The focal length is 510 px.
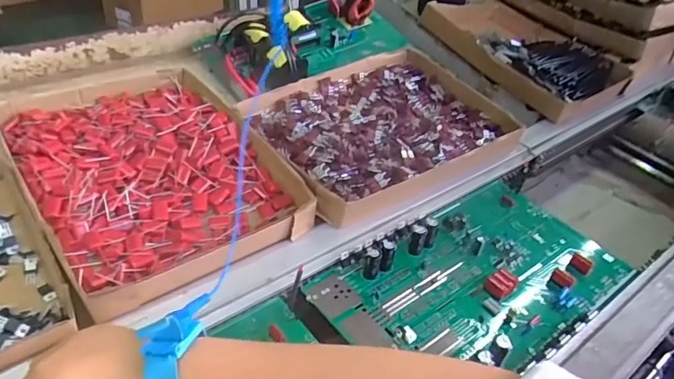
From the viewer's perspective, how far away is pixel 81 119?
1.906 ft

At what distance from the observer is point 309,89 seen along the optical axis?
70.8cm

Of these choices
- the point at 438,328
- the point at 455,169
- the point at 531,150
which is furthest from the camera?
the point at 531,150

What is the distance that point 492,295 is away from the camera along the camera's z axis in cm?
50.2

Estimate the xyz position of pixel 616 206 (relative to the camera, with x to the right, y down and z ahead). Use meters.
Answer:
(0.448, 0.027, 0.826)

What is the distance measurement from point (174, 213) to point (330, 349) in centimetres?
25.7

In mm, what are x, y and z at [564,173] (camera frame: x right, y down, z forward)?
(388, -27, 879)

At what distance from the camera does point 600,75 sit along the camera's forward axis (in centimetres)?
87.4

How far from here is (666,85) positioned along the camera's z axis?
35.72 inches

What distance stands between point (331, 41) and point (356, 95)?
12.6 centimetres

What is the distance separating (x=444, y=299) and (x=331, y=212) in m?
0.139

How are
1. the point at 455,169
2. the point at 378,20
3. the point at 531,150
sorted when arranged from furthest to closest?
the point at 378,20
the point at 531,150
the point at 455,169

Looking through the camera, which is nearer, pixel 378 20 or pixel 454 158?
pixel 454 158

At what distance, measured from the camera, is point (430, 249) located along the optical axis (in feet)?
1.778

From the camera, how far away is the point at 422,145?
0.636m

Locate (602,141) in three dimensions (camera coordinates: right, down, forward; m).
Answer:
(0.472, -0.085, 0.913)

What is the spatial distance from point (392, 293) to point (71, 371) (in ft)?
0.932

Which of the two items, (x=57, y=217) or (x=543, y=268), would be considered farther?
(x=543, y=268)

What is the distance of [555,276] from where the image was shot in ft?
1.736

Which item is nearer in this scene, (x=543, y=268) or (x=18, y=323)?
(x=18, y=323)

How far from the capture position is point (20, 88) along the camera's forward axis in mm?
671

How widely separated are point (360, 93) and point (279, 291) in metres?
0.368

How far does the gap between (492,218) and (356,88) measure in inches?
10.96
